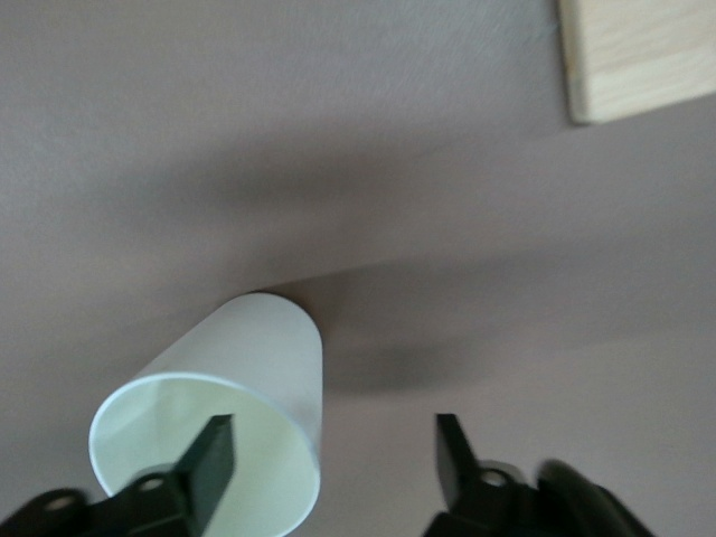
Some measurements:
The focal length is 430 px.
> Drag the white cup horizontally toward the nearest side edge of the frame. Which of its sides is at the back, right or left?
Right
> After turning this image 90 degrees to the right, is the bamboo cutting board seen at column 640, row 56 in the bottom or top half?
Bottom
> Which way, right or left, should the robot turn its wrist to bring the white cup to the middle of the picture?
Left
